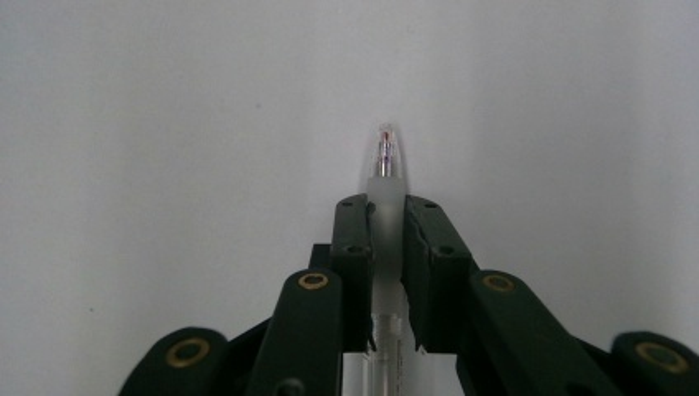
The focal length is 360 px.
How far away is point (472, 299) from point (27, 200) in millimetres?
133

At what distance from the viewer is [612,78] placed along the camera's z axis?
0.109m

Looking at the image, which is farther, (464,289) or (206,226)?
(206,226)

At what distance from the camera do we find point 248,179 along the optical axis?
11.0 cm

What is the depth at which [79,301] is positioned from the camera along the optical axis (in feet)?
0.359

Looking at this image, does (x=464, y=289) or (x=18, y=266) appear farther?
(x=18, y=266)

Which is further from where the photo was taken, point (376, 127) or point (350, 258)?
point (376, 127)

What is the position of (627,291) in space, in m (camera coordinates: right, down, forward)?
(0.083, 0.028, 0.106)

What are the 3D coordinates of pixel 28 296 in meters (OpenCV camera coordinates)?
(-0.099, 0.030, 0.110)

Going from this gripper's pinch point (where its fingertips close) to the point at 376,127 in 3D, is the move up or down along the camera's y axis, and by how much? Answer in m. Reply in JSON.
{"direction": "up", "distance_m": 0.028}

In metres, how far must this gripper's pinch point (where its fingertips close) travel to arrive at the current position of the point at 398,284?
0.028

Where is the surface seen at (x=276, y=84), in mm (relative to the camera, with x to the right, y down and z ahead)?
(-23, -35, 112)

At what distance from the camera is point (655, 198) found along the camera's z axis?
107mm

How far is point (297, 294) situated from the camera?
6.4cm

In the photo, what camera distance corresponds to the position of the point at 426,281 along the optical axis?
0.234 feet

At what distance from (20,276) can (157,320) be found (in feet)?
0.148

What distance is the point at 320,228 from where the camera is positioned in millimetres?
109

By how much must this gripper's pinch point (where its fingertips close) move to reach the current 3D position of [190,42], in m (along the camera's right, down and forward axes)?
(-0.059, -0.056, 0.000)

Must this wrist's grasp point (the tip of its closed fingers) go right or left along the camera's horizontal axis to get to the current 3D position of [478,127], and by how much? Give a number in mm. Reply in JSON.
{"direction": "right", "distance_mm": 31}

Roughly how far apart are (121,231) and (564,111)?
0.465ft

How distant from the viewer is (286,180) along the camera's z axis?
4.33 inches

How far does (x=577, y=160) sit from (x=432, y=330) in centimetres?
7.4

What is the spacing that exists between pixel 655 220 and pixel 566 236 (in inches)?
1.07

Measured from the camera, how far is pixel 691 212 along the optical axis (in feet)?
0.351

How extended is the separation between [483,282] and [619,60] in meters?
0.092
